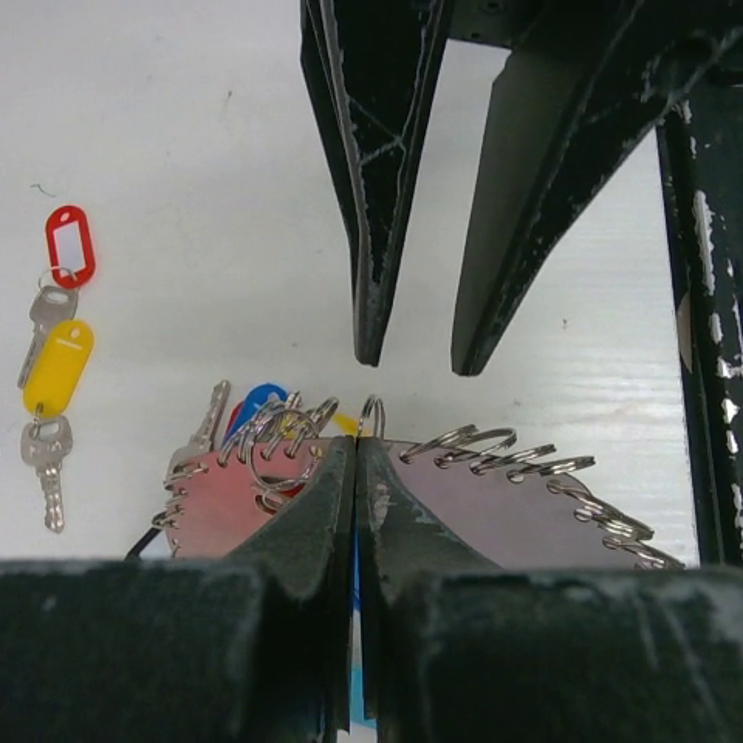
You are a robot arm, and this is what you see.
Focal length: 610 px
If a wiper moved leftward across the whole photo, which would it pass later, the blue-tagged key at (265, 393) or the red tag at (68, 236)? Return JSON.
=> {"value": "the red tag"}
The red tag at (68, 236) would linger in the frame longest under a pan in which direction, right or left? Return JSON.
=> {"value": "left"}
